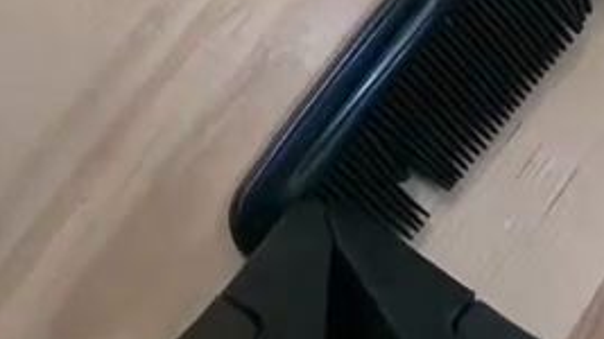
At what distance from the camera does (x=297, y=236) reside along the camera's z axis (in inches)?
3.70

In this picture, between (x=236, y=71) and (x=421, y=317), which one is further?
(x=236, y=71)

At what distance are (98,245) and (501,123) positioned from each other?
6.5 cm

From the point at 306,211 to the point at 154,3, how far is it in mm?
34

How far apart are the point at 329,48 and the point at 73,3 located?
0.034m

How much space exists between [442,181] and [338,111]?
0.022 m

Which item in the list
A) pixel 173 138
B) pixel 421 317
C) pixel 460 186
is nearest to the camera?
pixel 421 317

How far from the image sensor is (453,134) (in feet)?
0.369

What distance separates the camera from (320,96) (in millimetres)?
99

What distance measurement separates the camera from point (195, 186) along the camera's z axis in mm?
95

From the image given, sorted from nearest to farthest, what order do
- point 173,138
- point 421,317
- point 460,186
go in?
1. point 421,317
2. point 173,138
3. point 460,186

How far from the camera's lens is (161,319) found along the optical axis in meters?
0.097

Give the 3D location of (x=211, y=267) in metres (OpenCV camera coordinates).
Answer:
(-0.012, 0.013, 0.098)

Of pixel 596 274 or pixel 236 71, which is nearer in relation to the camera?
pixel 236 71

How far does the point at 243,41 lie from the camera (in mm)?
94

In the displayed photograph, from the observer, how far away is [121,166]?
0.300 ft

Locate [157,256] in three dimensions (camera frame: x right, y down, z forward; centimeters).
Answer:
(-1.9, 1.1, 9.5)

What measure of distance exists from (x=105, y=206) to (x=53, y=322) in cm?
1.6

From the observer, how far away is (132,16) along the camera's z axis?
3.55 inches

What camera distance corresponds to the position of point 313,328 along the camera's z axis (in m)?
0.070

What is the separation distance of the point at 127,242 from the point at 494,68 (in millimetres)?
61

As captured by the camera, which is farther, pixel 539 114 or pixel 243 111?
pixel 539 114

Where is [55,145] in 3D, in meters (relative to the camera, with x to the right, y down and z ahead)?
(-0.030, -0.003, 0.089)
